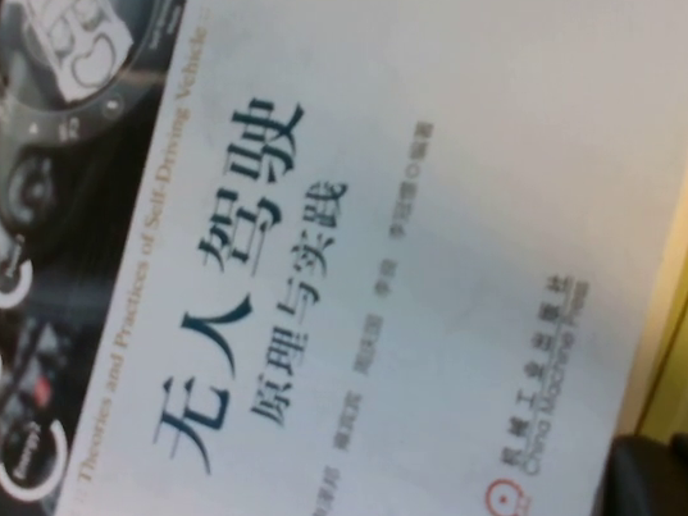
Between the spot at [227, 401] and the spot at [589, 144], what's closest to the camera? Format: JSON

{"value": "spot at [589, 144]"}

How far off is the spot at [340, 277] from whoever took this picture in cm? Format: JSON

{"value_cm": 14}

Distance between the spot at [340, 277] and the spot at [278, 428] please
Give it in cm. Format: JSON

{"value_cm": 3}

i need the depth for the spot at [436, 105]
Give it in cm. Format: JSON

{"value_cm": 13}

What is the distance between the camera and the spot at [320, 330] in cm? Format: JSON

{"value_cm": 14}

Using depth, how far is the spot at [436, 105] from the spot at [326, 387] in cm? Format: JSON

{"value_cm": 5}

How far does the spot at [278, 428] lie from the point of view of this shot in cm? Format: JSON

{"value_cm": 14}

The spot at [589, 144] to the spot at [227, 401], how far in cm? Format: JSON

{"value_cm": 8}

